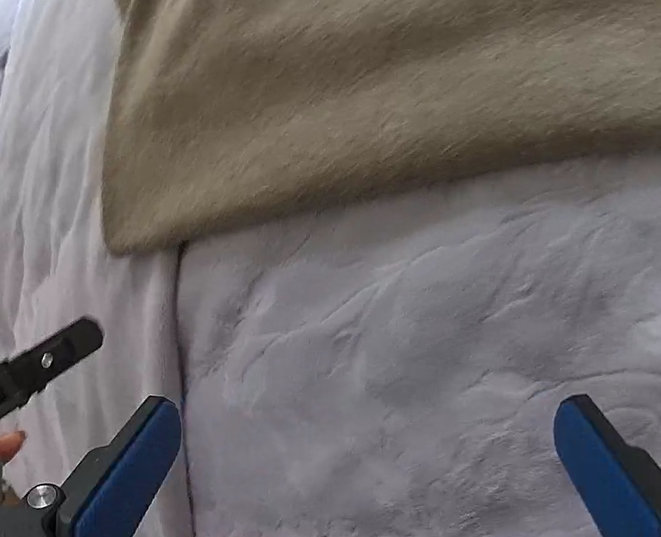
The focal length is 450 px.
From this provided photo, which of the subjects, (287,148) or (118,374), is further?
(118,374)

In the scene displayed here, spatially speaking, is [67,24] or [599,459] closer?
[599,459]

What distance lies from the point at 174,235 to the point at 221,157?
5.1cm

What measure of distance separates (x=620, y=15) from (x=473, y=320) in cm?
12.3

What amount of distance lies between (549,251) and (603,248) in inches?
0.71

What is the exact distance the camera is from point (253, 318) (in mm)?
217

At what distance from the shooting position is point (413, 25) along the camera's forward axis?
0.157 metres

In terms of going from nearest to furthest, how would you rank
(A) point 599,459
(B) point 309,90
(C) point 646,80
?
(A) point 599,459 < (C) point 646,80 < (B) point 309,90

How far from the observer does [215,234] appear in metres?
0.231

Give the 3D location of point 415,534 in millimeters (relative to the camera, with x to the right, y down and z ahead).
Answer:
(33, 108, 155)

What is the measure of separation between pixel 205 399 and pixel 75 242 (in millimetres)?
189

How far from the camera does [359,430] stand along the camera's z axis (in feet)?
0.587

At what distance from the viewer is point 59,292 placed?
34.3 cm

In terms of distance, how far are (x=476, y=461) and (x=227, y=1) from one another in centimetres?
26.4

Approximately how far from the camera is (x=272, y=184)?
7.65 inches

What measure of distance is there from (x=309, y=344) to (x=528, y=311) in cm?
9.4

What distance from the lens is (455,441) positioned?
0.496 feet

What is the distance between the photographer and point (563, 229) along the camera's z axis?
0.409 ft

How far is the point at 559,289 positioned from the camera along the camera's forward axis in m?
0.125

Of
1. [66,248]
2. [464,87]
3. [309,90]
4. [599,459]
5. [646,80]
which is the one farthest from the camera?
[66,248]

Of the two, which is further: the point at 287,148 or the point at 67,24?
the point at 67,24

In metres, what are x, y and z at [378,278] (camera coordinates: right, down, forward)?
(0.019, 0.004, 0.177)

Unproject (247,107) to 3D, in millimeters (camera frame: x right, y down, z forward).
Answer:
(-42, -79, 207)
